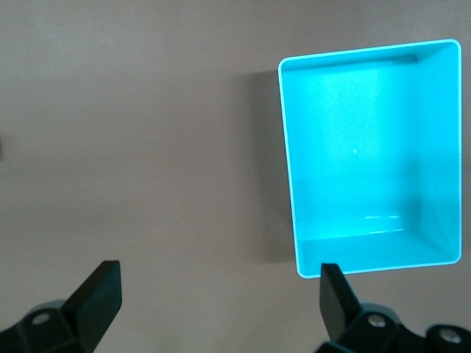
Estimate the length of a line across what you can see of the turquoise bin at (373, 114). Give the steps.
Actual size ~ 25.1 cm
Edges: (288, 167), (461, 150)
Apparent size = sqrt((461 - 288)**2 + (167 - 150)**2) = 174 px
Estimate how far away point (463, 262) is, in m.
0.59
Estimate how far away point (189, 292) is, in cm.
60.8
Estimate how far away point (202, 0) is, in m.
0.53
